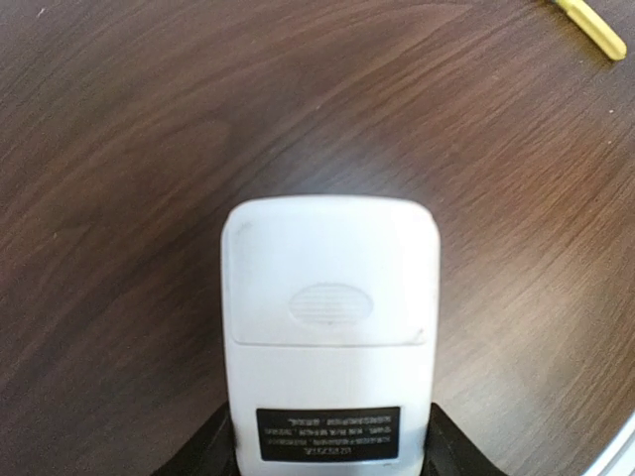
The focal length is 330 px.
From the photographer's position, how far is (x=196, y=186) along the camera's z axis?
0.15 m

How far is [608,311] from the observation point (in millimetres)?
136

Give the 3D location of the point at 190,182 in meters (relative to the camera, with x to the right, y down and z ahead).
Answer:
(-0.064, -0.031, 0.147)

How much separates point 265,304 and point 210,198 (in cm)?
8.7

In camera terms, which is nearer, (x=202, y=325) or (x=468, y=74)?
(x=202, y=325)

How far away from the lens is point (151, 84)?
0.16m

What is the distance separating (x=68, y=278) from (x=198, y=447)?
5.20 inches

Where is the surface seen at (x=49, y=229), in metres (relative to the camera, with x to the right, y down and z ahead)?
(-0.156, -0.010, 0.143)

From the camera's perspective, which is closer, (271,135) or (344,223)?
(344,223)

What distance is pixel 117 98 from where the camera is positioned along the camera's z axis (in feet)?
0.51

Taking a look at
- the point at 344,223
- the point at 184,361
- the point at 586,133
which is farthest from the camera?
the point at 586,133

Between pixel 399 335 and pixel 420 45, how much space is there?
166mm

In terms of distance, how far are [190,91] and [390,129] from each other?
10.7cm

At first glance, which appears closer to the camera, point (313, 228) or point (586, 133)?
point (313, 228)

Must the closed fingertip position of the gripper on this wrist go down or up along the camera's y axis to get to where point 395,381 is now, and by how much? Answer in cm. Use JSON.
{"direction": "up", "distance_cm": 2.1}

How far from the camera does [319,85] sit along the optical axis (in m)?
0.16

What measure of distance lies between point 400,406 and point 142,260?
0.13 meters

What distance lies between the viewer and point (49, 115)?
0.513 ft

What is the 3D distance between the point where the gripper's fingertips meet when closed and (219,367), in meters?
0.06

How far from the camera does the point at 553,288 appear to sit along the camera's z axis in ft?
0.46

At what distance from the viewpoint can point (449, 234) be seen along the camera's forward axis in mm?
143

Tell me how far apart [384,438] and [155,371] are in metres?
0.11

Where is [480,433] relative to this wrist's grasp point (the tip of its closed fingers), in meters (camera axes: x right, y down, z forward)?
(0.070, 0.033, 0.034)

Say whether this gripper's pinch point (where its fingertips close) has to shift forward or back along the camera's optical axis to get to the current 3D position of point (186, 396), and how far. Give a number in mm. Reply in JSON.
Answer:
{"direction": "forward", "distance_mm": 37}

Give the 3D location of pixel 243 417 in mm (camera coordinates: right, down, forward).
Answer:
(-21, 43, 76)

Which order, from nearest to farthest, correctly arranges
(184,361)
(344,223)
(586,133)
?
1. (344,223)
2. (184,361)
3. (586,133)

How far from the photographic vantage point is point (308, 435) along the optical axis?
0.246 ft
